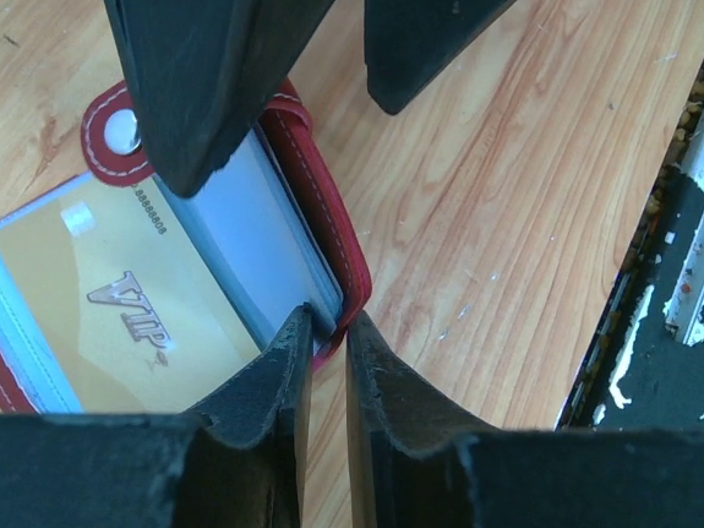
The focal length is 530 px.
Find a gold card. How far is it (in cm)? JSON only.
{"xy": [148, 338], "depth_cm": 16.5}
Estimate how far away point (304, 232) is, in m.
0.152
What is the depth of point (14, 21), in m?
0.202
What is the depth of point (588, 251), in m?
0.190
